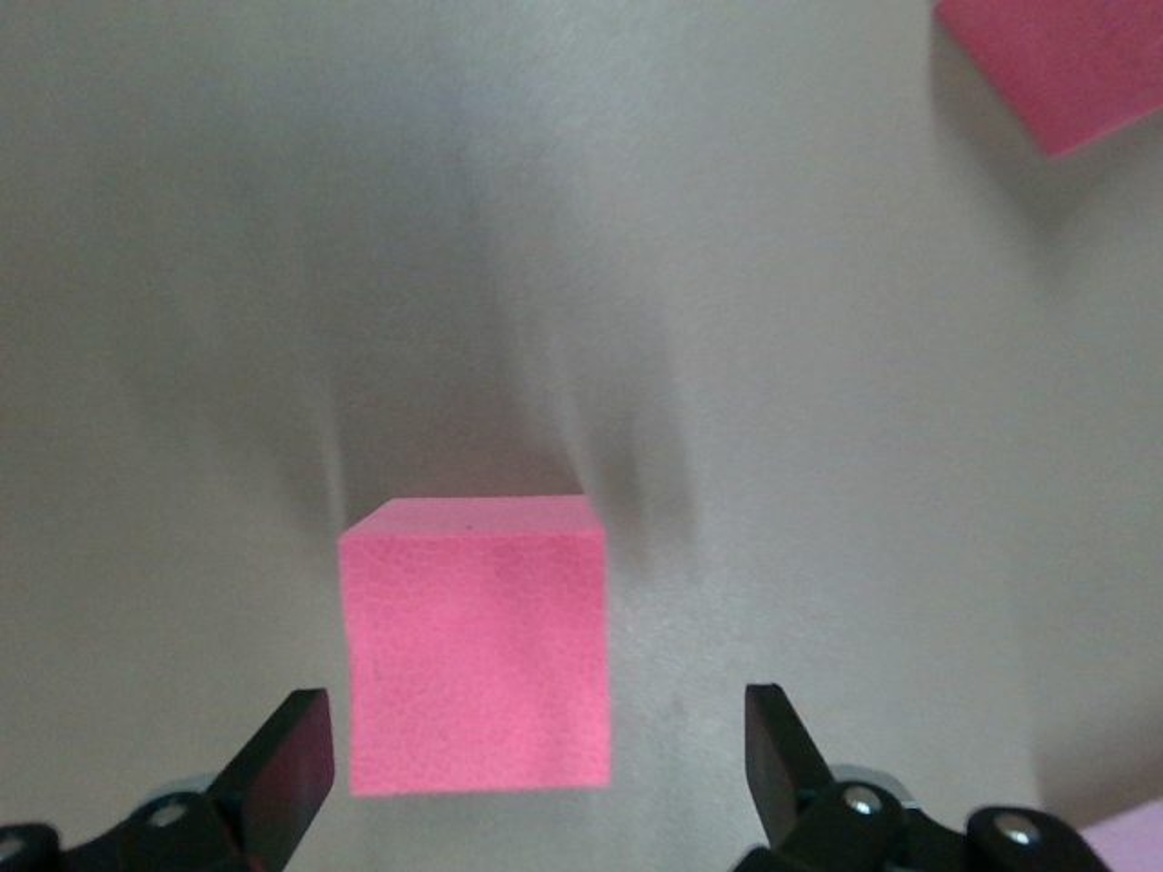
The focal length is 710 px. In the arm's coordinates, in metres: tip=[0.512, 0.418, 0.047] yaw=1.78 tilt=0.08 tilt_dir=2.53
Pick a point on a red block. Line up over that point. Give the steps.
Red block: pixel (477, 644)
Spot straight below the gripper: (539, 695)
Offset right in the picture ≈ -0.014 m
Offset up in the picture ≈ 0.015 m
Picture right, in the arm's axes = (cos(yaw), sin(yaw)) = (cos(1.78), sin(1.78)) = (-0.208, 0.978)
Picture up, in the arm's axes = (-sin(yaw), cos(yaw)) = (-0.978, -0.208)
Move = offset right × picture right + offset up × picture up = -0.014 × (-0.208, 0.978) + 0.015 × (-0.978, -0.208) = (-0.012, -0.017) m
Target = tip + move = (0.512, 0.418) + (-0.012, -0.017) = (0.500, 0.401) m
Length of the move = √((-0.012)² + (-0.017)²) = 0.021 m
Lined up before the move (within 0.02 m)? 0.021 ≥ 0.02, so no
